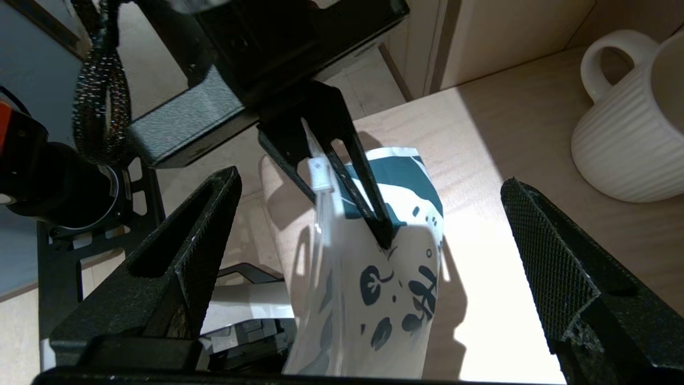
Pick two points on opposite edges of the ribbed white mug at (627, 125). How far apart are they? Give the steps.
Physical size ~ 12.4 cm
Edge pixels: (627, 30), (627, 200)
Size in the image = 200 - 30 = 170 px
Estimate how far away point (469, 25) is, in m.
0.253
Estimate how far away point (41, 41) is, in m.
1.173
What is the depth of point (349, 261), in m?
0.126
